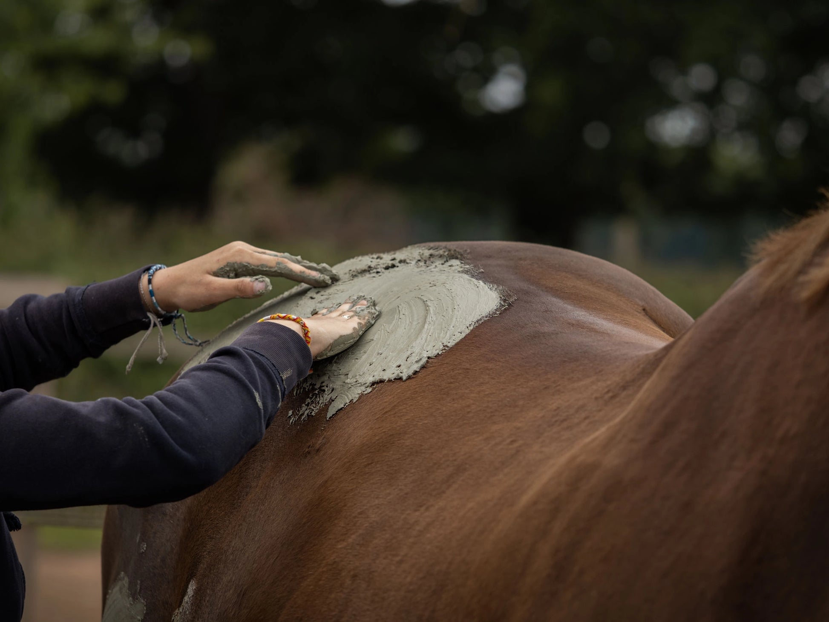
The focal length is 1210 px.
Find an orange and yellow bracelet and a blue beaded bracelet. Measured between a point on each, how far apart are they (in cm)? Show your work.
Orange and yellow bracelet: pixel (292, 319), depth ≈ 111.4 cm
Blue beaded bracelet: pixel (171, 313), depth ≈ 127.1 cm
Offset in the image plane ≈ 14.4 cm
Depth offset = 127.1 − 111.4 = 15.7 cm
Total distance = √(offset in the image plane² + depth offset²) = √(14.4² + 15.7²) = 21.3 cm
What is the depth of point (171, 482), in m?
0.963
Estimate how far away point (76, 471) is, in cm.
94.1
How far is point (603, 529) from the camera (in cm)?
88.4
